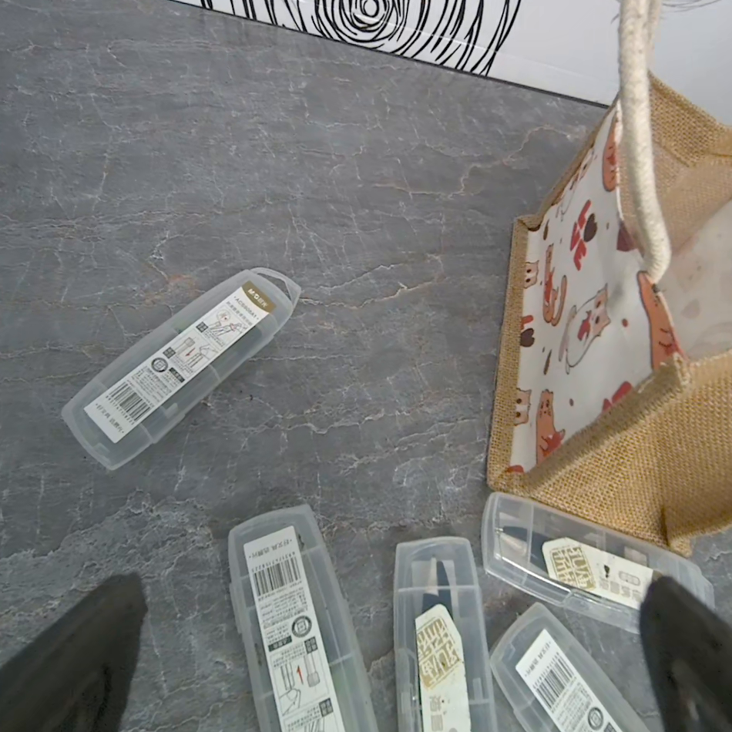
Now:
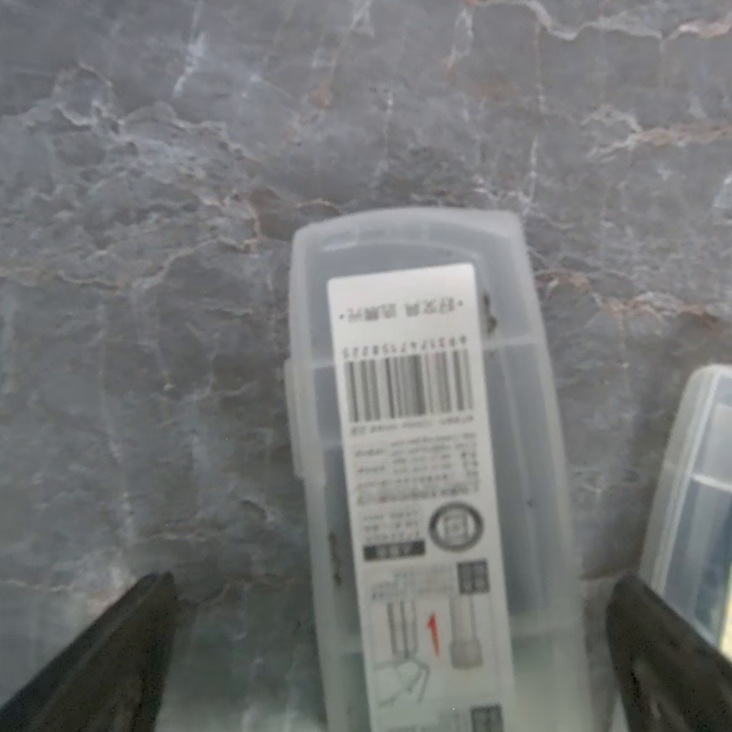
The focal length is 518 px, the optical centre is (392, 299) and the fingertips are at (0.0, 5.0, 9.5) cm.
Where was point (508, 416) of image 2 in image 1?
[314, 577]
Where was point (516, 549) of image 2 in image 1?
[325, 628]
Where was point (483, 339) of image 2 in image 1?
[300, 551]
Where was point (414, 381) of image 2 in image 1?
[278, 574]
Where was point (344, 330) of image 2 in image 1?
[251, 562]
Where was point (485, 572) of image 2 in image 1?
[314, 641]
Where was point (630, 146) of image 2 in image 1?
[355, 466]
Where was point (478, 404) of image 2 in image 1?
[302, 576]
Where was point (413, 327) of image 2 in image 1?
[275, 553]
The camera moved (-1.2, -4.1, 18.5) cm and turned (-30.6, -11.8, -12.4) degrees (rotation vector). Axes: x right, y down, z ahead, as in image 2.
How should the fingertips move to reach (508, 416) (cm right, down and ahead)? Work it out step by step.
Same point in image 1: (314, 577)
Lens distortion: small, but non-square pixels can throw off triangulation
Depth by eye ≈ 8.4 cm
Right of the camera = (x − centre x) × depth / focal length = (508 − 392) × 8.4 / 518 = 1.9 cm
Down from the camera = (y − centre y) × depth / focal length = (416 − 299) × 8.4 / 518 = 1.9 cm
From the fingertips = (right, down, depth) − fingertips = (1.9, 1.9, 8.4) − (0.0, 5.0, 9.5) = (1.9, -3.1, -1.1) cm
Is that point where the fingertips would close? no
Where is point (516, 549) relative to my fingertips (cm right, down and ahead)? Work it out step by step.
Same point in image 1: (325, 628)
Lens distortion: small, but non-square pixels can throw off triangulation
Depth by eye ≈ 8.4 cm
Right of the camera ≈ 2.0 cm
Down from the camera ≈ 3.8 cm
From the fingertips = (right, down, depth) − fingertips = (2.0, 3.8, 8.4) − (0.0, 5.0, 9.5) = (2.0, -1.2, -1.1) cm
Is that point where the fingertips would close? maybe
